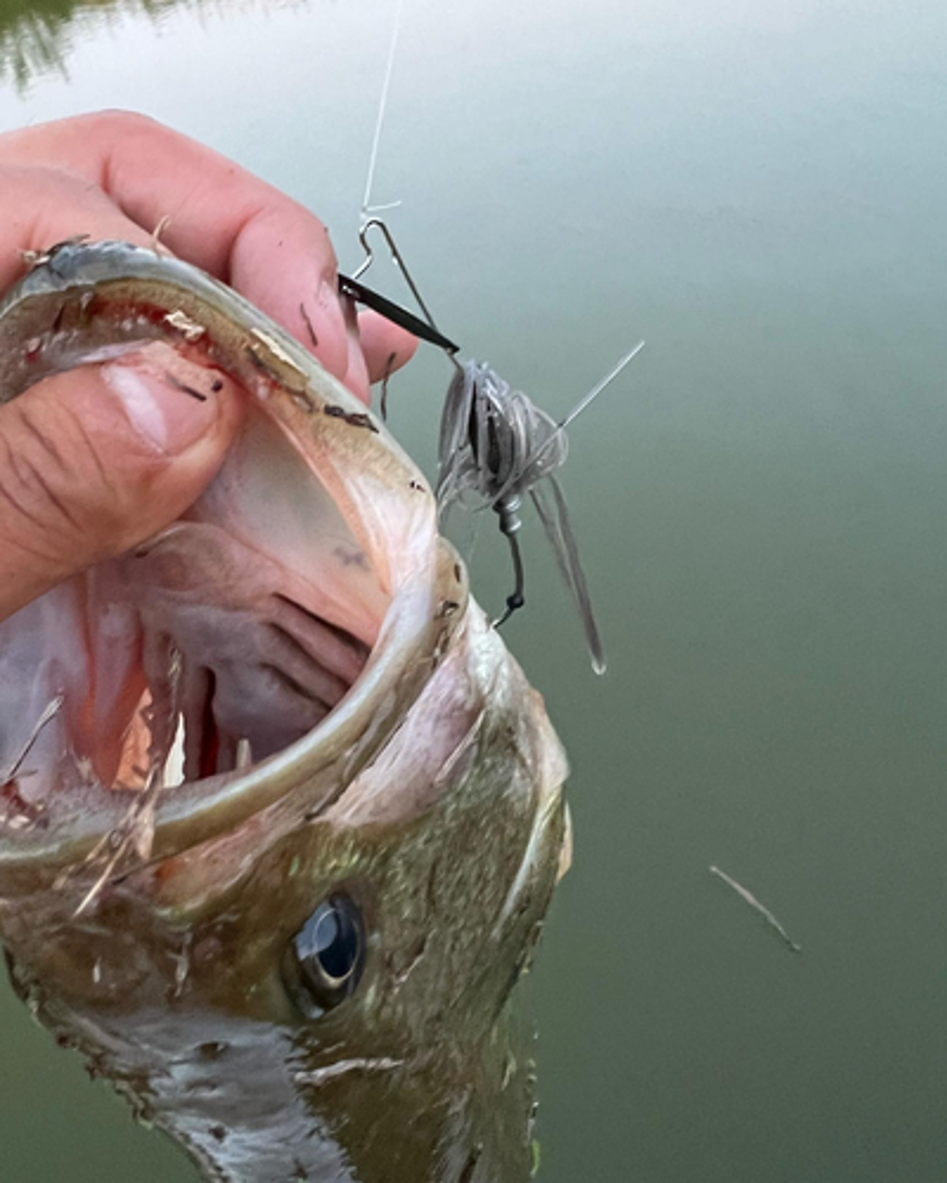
Guess how far the surface at (313, 871) is from the lens. [cm] Measured from the camera, the surface at (313, 871) is 12.2 centimeters away.
How far away from the viewer does the fishing lure seen at (514, 472) sit? [cm] The camera sees the fishing lure seen at (514, 472) at a depth of 18.1 centimeters.
Which has the larger distance to the camera, the surface at (495, 807) or the surface at (119, 147)? Between the surface at (495, 807) and the surface at (119, 147), the object deeper in the scene is the surface at (119, 147).
Tell me how far into the scene the surface at (76, 947) sits, measured from the camera. [cm] The surface at (76, 947) sits 12.1 centimeters from the camera.
Say how far the fishing lure seen at (514, 472) is from the surface at (119, 147). [cm] The segment joining the fishing lure seen at (514, 472) and the surface at (119, 147) has a length of 7.3 centimeters.
Length of the straight line joining the surface at (495, 807) and the surface at (76, 947)? [cm] A straight line from the surface at (495, 807) to the surface at (76, 947) would be 4.1 centimeters long.
